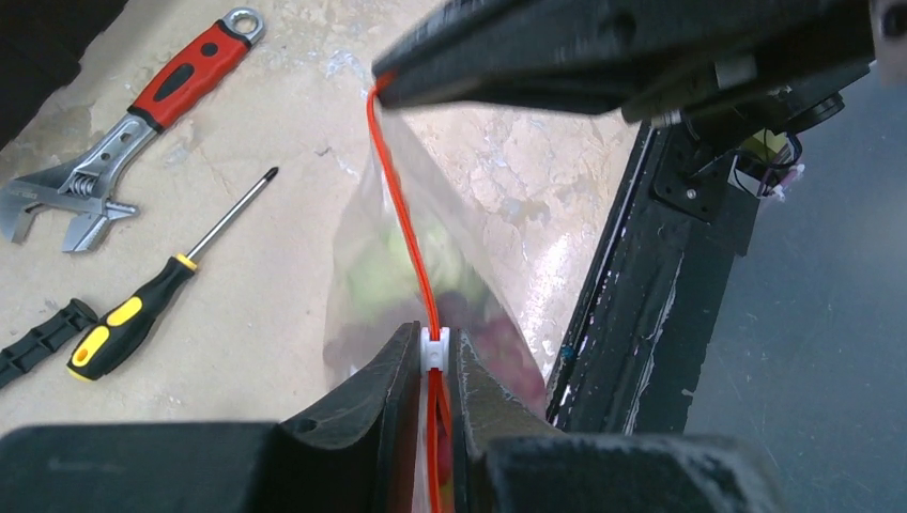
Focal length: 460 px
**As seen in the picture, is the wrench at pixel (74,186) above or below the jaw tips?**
above

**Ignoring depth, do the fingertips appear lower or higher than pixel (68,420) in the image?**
higher

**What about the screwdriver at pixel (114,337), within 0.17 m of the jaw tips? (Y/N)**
N

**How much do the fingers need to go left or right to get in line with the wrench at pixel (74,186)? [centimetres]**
left by 27.9 cm

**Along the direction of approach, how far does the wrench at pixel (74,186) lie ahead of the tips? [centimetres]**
approx. 18.5 cm

